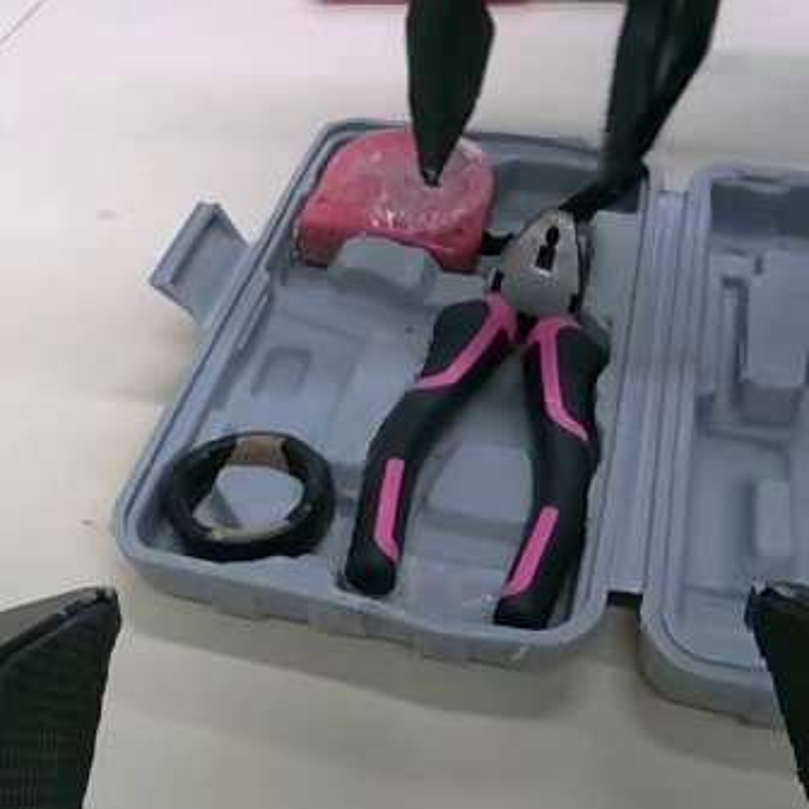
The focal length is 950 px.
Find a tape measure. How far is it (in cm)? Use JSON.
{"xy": [391, 193], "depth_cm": 30.8}
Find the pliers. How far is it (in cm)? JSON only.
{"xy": [559, 451], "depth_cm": 24.1}
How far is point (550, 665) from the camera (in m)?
0.215
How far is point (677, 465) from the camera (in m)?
0.236
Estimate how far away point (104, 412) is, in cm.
28.9
